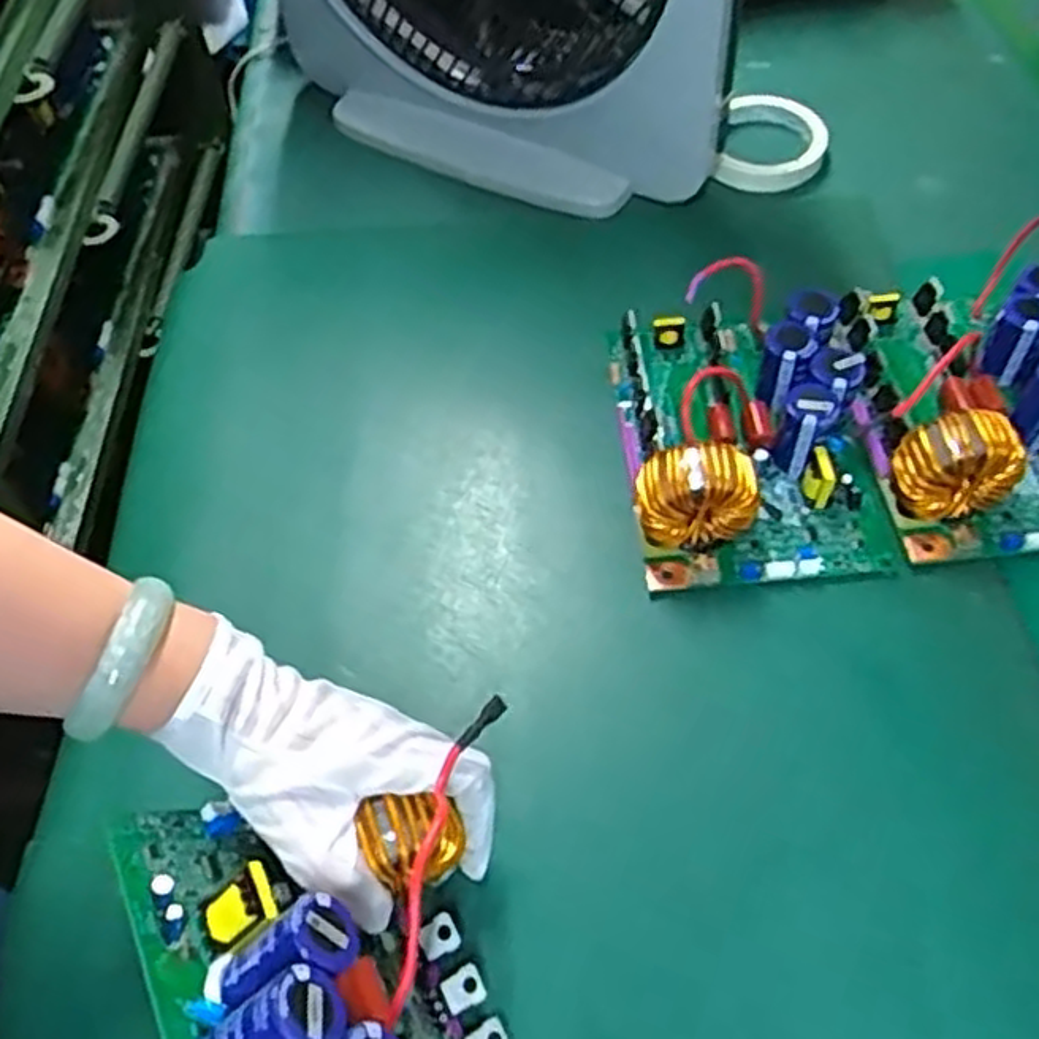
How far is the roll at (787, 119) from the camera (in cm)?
77.1
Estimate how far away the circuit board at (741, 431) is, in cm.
58.8
